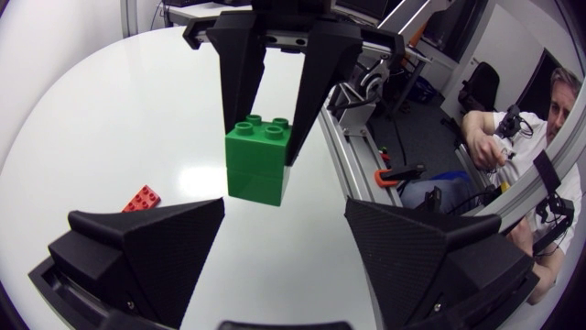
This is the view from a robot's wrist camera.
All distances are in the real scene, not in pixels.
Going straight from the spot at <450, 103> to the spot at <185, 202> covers 323 cm.
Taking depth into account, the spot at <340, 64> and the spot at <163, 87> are 43 cm apart.
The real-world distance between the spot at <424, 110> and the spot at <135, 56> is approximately 275 cm.
